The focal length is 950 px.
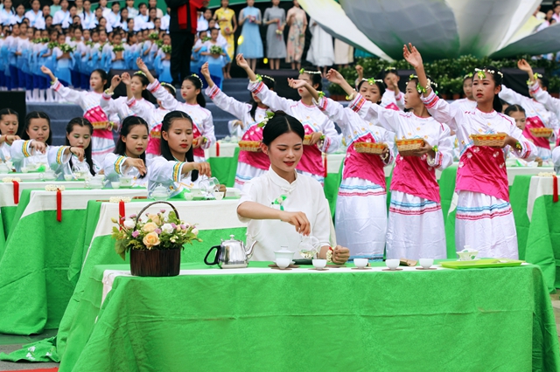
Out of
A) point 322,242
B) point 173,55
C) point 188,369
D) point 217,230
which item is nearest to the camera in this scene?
point 188,369

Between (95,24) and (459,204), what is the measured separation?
13.7 meters

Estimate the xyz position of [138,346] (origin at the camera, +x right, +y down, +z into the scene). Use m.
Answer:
(-0.56, 0.64, 3.77)

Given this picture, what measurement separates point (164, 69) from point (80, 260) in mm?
12518

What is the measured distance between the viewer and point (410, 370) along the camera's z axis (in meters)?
3.99

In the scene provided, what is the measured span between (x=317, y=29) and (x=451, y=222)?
13.2 m

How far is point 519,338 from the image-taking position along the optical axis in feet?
13.5

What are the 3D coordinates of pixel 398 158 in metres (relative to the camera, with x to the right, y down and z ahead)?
(0.86, -0.20, 6.88)

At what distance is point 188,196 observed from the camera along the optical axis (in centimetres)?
596

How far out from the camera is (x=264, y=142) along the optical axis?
4590 millimetres

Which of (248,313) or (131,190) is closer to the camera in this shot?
(248,313)

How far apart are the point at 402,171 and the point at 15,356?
2.95m

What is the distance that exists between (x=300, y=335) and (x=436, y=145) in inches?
122

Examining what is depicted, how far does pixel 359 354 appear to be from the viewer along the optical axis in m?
3.96

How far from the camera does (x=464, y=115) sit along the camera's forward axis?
664 centimetres

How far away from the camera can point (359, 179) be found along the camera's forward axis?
7202 mm

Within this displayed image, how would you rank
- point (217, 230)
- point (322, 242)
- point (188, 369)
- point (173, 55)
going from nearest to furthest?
point (188, 369), point (322, 242), point (217, 230), point (173, 55)

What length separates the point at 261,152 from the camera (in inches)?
368

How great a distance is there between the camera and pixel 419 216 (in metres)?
6.70

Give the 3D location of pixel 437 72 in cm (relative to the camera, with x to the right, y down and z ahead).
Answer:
(286, -208, 1723)

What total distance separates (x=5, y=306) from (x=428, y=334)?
10.9 ft

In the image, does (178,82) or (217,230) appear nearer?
(217,230)

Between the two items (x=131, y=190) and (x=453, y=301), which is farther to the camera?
(x=131, y=190)
